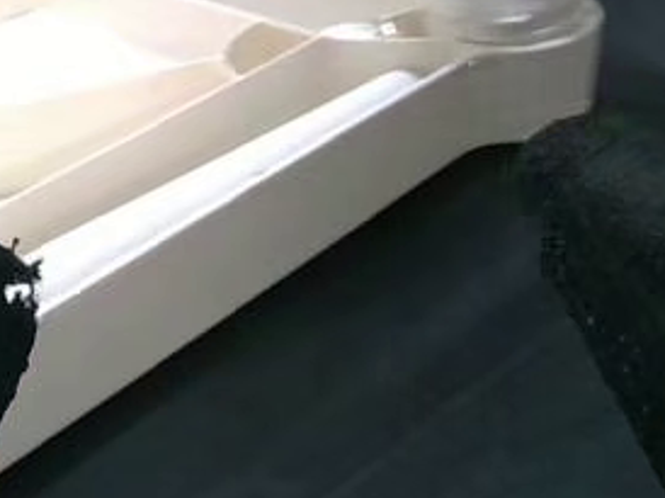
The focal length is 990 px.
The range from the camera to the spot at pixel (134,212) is 0.26 metres.
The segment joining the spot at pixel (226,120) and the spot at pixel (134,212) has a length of 0.06 metres.
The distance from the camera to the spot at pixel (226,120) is 0.30 metres.
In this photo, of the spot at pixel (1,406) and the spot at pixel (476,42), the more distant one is the spot at pixel (476,42).
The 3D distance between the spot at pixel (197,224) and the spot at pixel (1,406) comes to 0.16 metres.
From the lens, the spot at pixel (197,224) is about 0.25 metres away.
